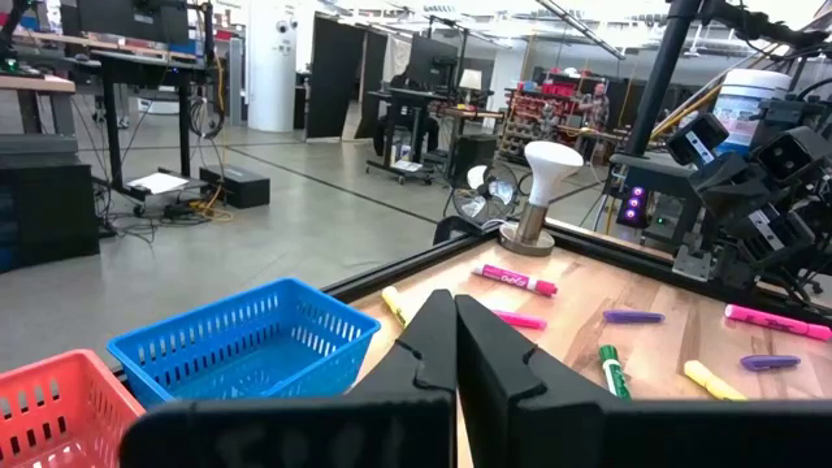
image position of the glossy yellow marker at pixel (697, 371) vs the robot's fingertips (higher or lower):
lower
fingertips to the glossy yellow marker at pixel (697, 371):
21.1 centimetres right / 15.8 centimetres down / 18.1 centimetres forward
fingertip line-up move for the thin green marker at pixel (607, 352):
14.4 centimetres right / 15.1 centimetres down
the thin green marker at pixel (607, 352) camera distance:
34.4 centimetres
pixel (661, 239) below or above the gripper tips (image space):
above
